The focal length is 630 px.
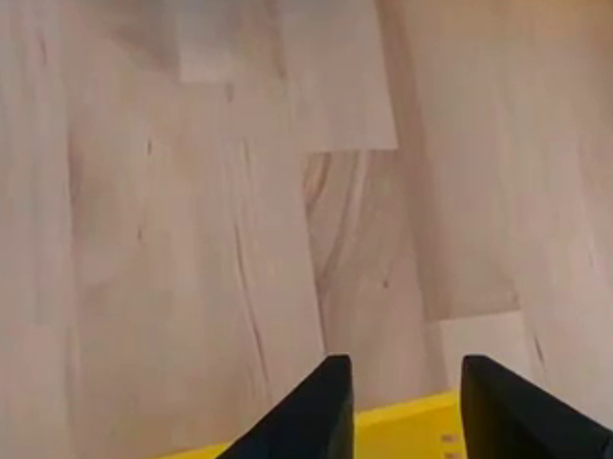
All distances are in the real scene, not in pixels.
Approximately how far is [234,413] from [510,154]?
6.74 inches

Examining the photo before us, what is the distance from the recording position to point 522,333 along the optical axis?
0.887ft

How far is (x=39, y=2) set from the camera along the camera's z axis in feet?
0.889

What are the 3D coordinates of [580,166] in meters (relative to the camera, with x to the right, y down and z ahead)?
(0.133, -0.031, 0.299)

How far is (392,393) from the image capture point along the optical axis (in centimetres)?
25.3

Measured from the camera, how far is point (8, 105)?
10.12 inches

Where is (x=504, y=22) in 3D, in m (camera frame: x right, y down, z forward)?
(0.099, -0.103, 0.313)

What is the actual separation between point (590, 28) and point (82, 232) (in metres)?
0.266

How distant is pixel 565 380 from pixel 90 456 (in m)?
0.197

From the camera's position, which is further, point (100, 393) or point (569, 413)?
point (100, 393)

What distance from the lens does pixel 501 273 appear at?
0.906 feet

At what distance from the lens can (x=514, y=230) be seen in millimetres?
283

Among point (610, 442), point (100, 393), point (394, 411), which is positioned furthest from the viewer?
point (100, 393)

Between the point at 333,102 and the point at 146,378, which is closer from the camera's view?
the point at 146,378

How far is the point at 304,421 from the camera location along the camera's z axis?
7.7 centimetres

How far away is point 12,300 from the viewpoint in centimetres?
23.7

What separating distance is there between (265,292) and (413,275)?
0.210ft

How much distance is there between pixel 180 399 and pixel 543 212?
181 mm

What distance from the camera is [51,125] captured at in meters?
0.258

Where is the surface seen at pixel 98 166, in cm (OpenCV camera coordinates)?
(-8.1, -2.4, 25.7)

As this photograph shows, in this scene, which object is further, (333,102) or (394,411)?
(333,102)

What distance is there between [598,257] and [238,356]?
17.3 cm

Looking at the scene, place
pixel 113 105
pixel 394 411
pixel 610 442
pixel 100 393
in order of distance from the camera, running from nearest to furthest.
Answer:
pixel 610 442 → pixel 394 411 → pixel 100 393 → pixel 113 105
